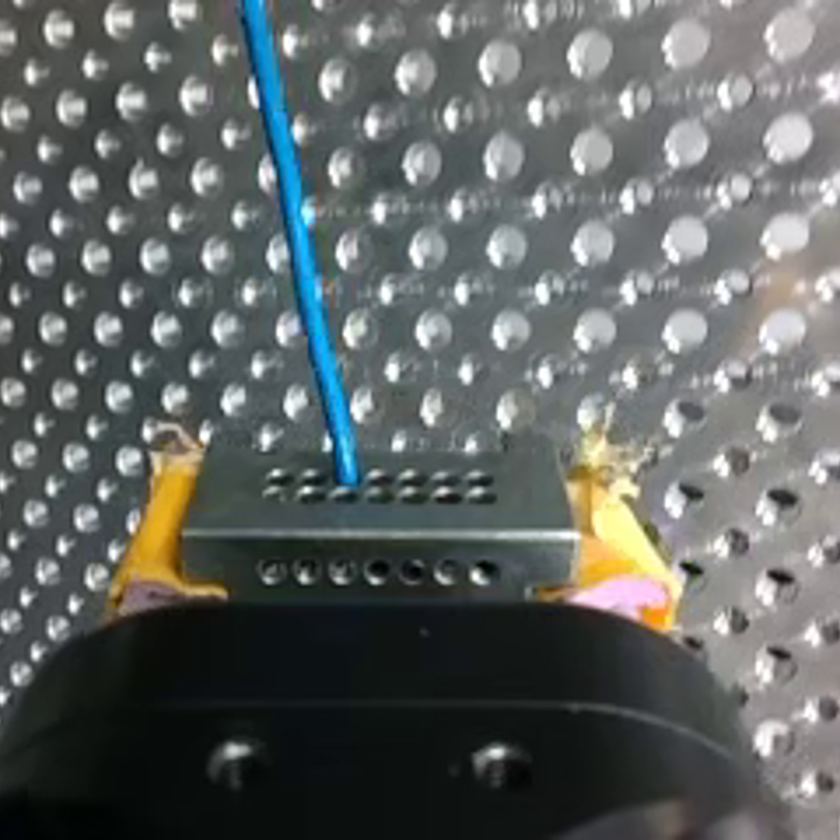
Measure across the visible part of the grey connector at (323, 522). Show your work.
Actual size ≈ 4.1 cm
Opposite edges: (179, 526), (571, 516)
Size in the image = √((571 − 179)² + (526 − 516)²) = 392 px
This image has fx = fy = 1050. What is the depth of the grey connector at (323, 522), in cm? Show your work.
Depth = focal length × actual size / size in the image = 1050 × 4.1 / 392 = 11.0 cm
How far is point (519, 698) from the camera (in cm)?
7.8
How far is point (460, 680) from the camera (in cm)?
8.0
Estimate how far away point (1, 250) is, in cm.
30.6
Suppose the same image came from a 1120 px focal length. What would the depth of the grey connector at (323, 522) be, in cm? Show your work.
Depth = focal length × actual size / size in the image = 1120 × 4.1 / 392 = 11.7 cm
